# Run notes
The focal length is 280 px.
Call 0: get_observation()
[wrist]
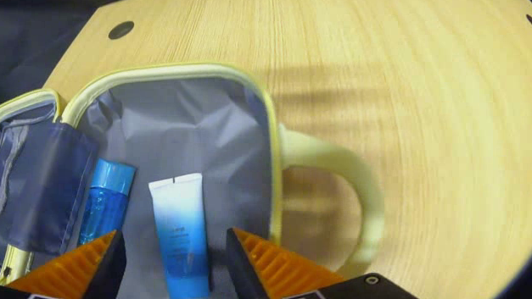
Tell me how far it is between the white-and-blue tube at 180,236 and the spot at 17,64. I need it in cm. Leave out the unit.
62.1
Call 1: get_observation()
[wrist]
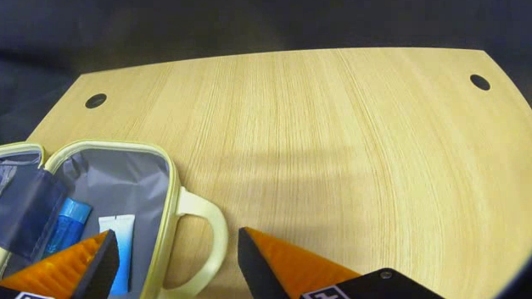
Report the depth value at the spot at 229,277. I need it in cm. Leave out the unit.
27.4
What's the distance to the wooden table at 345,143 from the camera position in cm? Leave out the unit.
39.7
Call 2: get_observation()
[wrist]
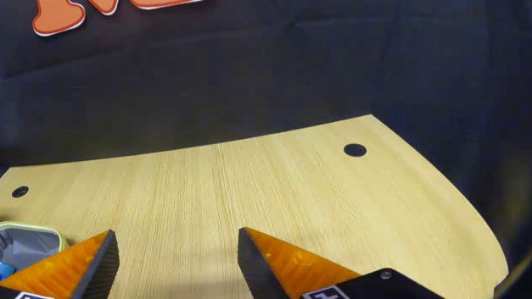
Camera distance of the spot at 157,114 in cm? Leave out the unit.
55.3
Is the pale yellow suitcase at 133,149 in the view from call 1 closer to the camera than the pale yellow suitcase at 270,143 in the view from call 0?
No.
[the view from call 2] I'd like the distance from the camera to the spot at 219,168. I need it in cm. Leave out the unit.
58.6
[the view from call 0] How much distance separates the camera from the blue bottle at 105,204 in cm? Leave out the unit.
21.7
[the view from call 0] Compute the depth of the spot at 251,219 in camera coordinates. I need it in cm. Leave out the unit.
22.2
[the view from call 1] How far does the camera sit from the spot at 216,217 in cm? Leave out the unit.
27.7
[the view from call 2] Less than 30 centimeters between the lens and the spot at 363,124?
No.
